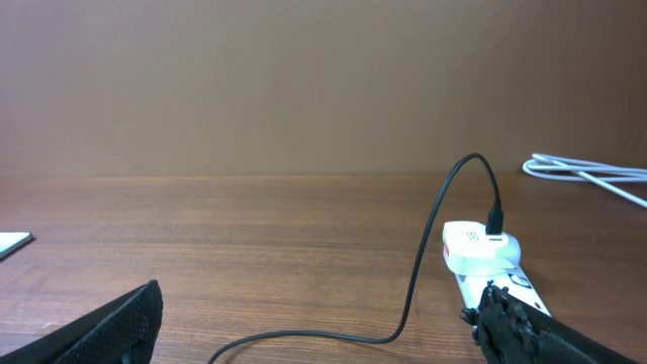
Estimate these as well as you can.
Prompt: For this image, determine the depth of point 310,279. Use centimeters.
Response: 37.0 cm

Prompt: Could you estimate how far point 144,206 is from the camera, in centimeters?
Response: 55.5 cm

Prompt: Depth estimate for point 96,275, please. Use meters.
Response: 0.399 m

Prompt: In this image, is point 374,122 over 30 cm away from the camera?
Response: yes

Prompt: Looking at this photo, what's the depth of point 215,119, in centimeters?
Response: 61.4 cm

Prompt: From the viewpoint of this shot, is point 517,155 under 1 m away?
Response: yes

